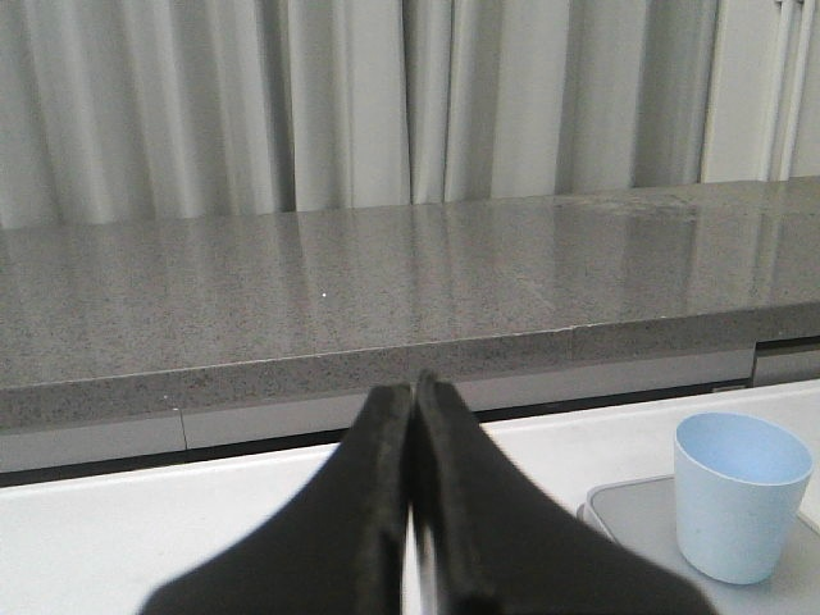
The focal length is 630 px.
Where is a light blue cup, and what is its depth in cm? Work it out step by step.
Position in the image: (741, 468)
Edge pixels: (743, 415), (743, 583)
Size in pixels = 583 - 415 = 168 px
True size ~ 9.9 cm
Distance = focal length * true size / size in pixels = 630 * 9.9 / 168 = 37.1 cm
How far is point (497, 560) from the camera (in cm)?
6.5
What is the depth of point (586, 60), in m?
1.208
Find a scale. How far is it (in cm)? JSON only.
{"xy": [633, 513], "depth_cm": 44.2}
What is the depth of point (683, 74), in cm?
122.4
